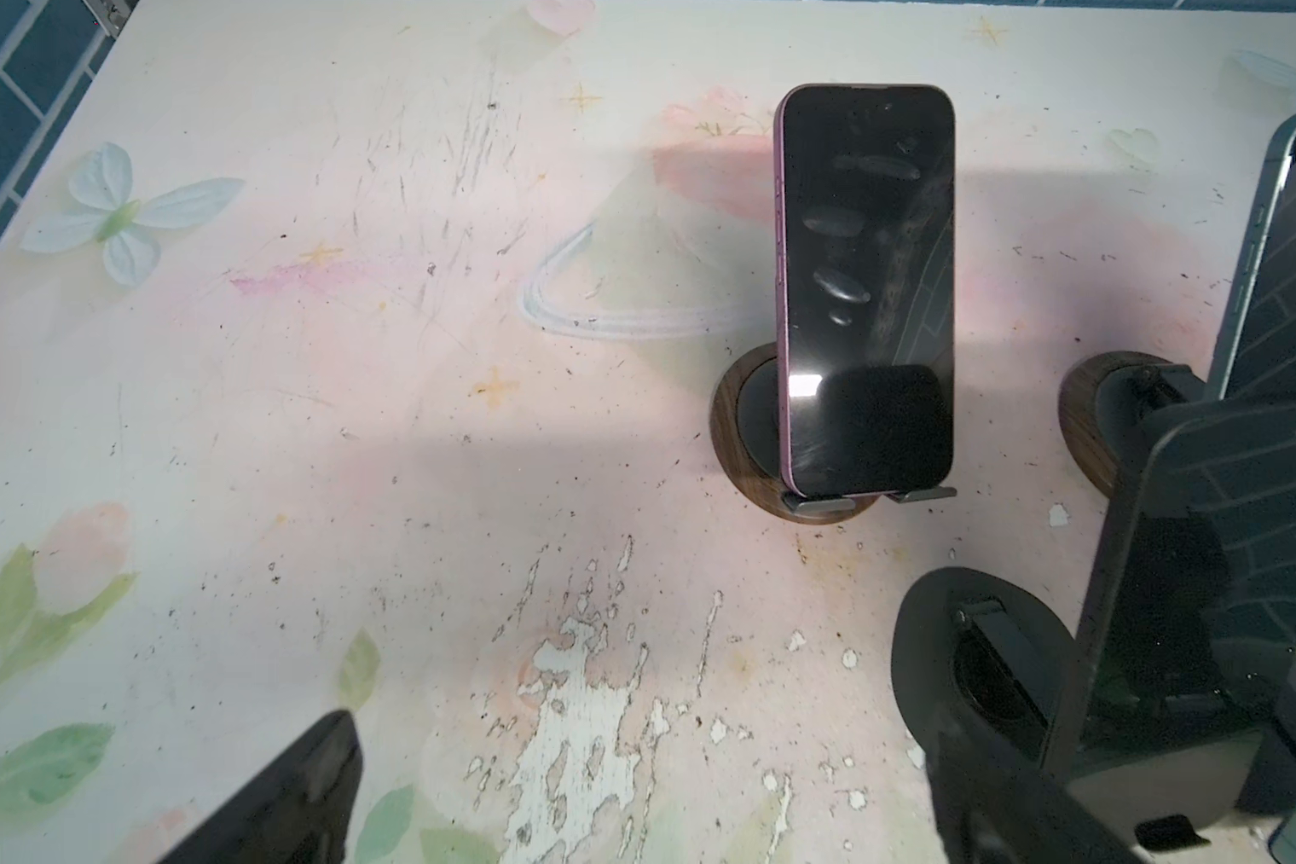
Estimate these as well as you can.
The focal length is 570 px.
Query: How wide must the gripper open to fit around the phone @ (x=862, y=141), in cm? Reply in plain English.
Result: Edge to edge, the phone @ (x=862, y=141) spans 7.2 centimeters.
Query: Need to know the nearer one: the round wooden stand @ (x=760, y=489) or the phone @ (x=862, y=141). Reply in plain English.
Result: In the depth comparison of the round wooden stand @ (x=760, y=489) and the phone @ (x=862, y=141), the closer one is the phone.
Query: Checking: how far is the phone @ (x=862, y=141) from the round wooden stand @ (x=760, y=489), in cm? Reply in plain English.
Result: The 3D distance between the phone @ (x=862, y=141) and the round wooden stand @ (x=760, y=489) comes to 14.7 centimeters.
